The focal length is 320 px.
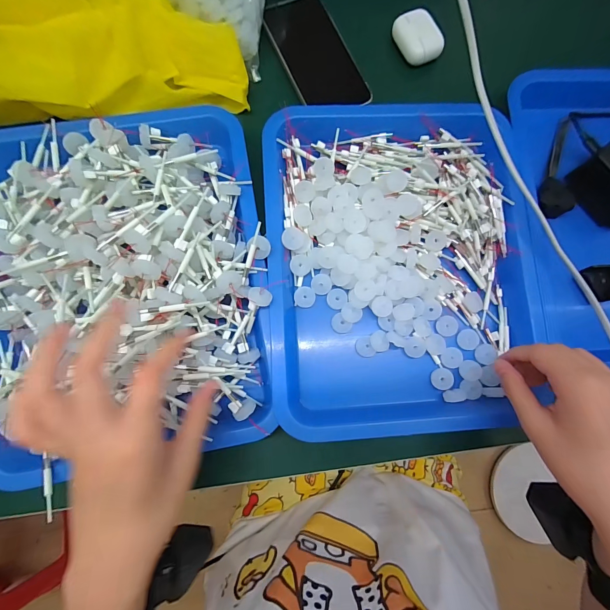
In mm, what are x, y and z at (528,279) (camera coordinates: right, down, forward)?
(221, -25, 295)

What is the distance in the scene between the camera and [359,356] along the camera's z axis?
1.031 ft

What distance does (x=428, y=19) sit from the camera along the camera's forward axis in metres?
0.360

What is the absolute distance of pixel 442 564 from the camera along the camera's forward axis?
0.312 metres

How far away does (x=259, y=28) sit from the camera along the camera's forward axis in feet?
1.177

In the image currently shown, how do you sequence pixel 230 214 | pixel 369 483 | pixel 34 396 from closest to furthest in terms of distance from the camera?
pixel 34 396 < pixel 230 214 < pixel 369 483

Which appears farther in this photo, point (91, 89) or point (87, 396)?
point (91, 89)

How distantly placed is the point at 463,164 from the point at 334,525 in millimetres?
437

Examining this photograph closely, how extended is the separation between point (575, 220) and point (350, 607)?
0.453 m

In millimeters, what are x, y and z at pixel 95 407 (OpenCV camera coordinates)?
(-120, 60, 190)

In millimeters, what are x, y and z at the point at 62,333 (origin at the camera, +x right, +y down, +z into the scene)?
(-153, 19, 213)

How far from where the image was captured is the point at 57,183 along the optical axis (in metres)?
0.300

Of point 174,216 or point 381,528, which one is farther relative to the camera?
point 381,528

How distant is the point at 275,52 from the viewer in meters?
0.381

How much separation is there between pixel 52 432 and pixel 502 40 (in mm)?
759

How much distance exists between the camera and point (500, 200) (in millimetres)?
308

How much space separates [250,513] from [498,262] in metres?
0.457

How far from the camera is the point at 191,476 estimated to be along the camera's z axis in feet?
0.705

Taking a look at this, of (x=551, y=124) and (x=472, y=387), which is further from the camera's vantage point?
(x=551, y=124)

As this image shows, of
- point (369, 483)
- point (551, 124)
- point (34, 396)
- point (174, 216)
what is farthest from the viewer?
point (369, 483)

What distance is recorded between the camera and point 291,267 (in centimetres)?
32.1

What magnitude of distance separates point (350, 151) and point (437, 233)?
0.127 m

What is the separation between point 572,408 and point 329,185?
0.884ft
